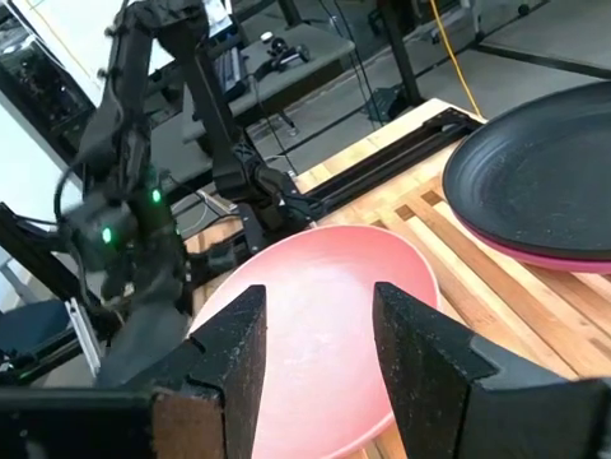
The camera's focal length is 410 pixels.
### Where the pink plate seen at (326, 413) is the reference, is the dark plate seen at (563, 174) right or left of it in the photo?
right

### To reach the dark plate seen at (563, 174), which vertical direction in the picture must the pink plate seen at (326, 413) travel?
up

